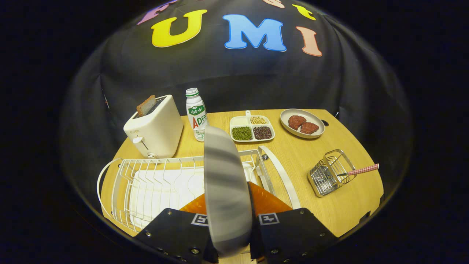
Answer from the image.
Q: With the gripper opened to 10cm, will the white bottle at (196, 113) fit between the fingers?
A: yes
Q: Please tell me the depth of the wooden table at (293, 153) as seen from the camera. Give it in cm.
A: ~33.3cm
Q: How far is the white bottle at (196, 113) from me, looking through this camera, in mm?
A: ~311mm
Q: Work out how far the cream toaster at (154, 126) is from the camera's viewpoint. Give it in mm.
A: ~243mm
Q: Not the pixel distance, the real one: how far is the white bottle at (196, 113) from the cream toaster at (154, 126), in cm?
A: ~12.2cm
